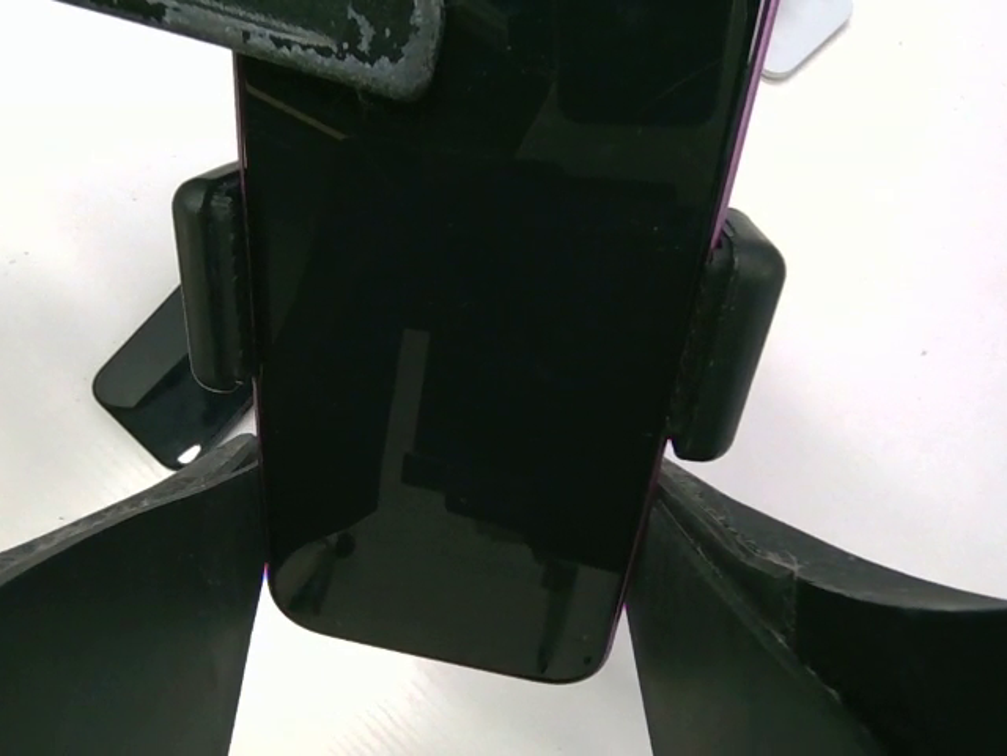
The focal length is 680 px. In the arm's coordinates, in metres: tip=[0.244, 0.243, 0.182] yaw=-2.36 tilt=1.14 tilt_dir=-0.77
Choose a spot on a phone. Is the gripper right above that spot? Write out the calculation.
Phone: at (485, 219)
Where the gripper would land: (443, 458)
Gap right in the picture ≈ 0.011 m
Gap up in the picture ≈ 0.023 m
Picture right, in the arm's axes = (cos(yaw), sin(yaw)) = (cos(-2.36), sin(-2.36)) = (-0.710, -0.704)
Picture up, in the arm's axes = (-sin(yaw), cos(yaw)) = (0.704, -0.710)
Move = gap right × picture right + gap up × picture up = 0.011 × (-0.710, -0.704) + 0.023 × (0.704, -0.710) = (0.008, -0.024) m
Goal = tip + move = (0.244, 0.243) + (0.008, -0.024) = (0.252, 0.219) m
Length of the move = √(0.008² + (-0.024)²) = 0.025 m
Lined up (within 0.02 m)? 0.025 ≥ 0.02, so no
